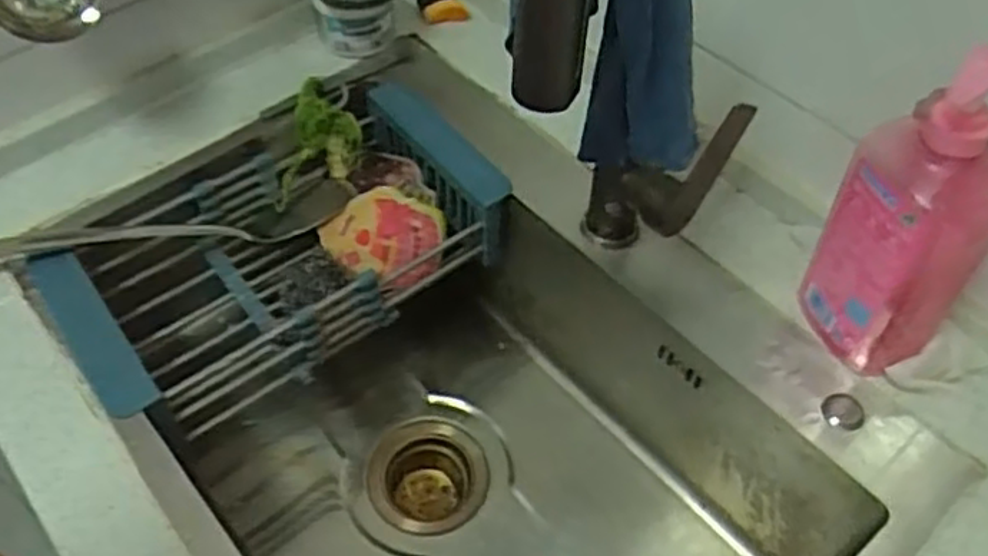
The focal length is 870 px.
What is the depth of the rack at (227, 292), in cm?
79.4
